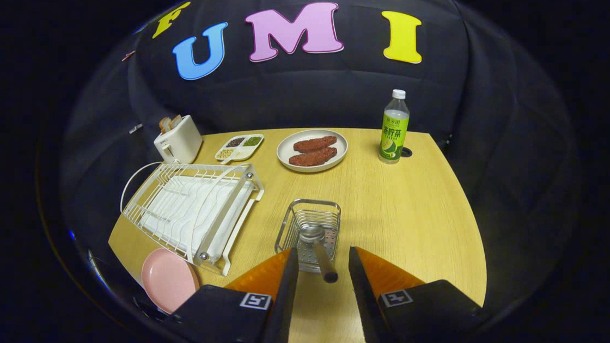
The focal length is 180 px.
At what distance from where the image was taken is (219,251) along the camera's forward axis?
283 millimetres

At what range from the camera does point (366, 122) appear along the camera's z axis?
0.682m

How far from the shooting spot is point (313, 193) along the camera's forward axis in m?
0.394

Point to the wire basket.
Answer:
(308, 231)

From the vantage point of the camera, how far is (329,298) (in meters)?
0.199

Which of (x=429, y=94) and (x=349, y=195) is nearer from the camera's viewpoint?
(x=349, y=195)

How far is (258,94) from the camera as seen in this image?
65.7cm

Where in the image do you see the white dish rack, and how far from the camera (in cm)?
(190, 209), 38.2 cm

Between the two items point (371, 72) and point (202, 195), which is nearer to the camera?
point (202, 195)

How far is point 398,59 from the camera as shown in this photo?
47.2 cm

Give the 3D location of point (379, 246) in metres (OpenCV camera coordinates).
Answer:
(0.125, 0.147, 0.260)

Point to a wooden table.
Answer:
(407,216)

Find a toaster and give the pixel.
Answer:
[177,139]

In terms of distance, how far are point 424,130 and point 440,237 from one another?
63.3 centimetres

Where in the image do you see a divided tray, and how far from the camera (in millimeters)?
(239, 147), 581 millimeters

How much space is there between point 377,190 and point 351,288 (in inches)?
9.64

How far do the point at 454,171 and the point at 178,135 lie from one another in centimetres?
124.9

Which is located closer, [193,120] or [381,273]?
[381,273]

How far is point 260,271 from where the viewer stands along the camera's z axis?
0.329ft

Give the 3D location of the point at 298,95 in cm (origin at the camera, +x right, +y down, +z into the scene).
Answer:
(-3.1, -34.3, 64.6)

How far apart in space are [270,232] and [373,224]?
0.195m

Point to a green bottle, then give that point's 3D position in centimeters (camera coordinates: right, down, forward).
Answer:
(395, 126), at (20.7, -12.4, 36.4)

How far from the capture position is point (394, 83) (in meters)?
0.546
